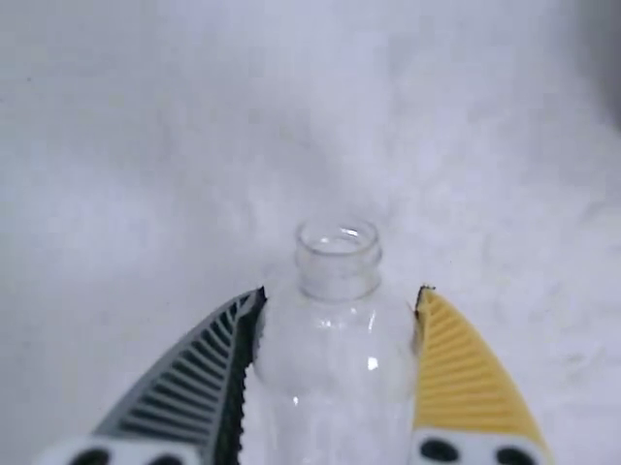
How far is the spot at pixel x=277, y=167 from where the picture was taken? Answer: The spot at pixel x=277, y=167 sits about 15.2 centimetres away.
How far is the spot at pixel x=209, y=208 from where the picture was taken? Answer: The spot at pixel x=209, y=208 sits about 15.6 centimetres away.
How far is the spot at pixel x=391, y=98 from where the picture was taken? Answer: The spot at pixel x=391, y=98 sits about 14.6 centimetres away.
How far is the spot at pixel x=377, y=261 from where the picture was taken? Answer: The spot at pixel x=377, y=261 sits about 15.9 centimetres away.
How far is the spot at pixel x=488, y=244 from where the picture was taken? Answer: The spot at pixel x=488, y=244 sits about 16.2 centimetres away.
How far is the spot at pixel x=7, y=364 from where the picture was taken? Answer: The spot at pixel x=7, y=364 sits about 17.5 centimetres away.
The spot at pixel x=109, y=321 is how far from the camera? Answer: Roughly 17.0 centimetres from the viewpoint.
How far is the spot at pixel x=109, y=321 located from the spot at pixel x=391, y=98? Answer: ~13.3 centimetres
